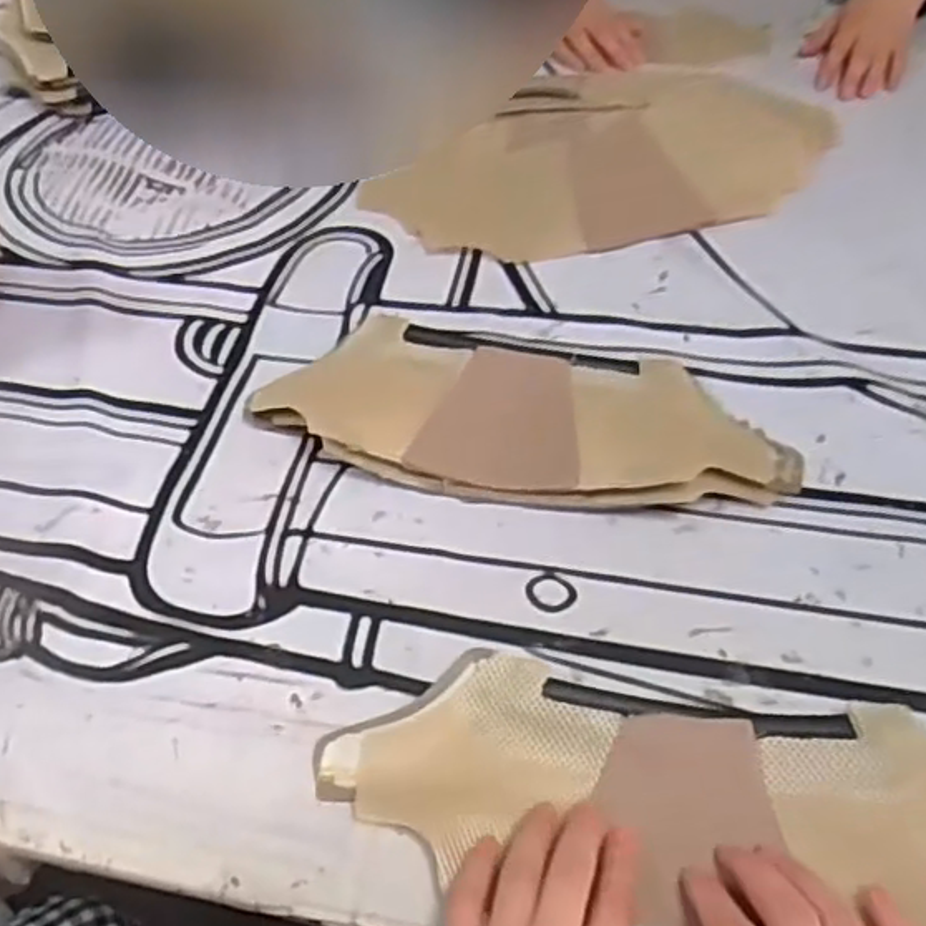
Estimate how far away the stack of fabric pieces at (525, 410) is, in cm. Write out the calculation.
Edge pixels: (250, 396), (803, 483)
True size ≈ 39.3 cm
Size in the image = √((803 - 250)² + (483 - 396)²) = 560 px
Focal length ≈ 970 px
Distance = focal length × true size / size in the image = 970 × 39.3 / 560 = 68.1 cm
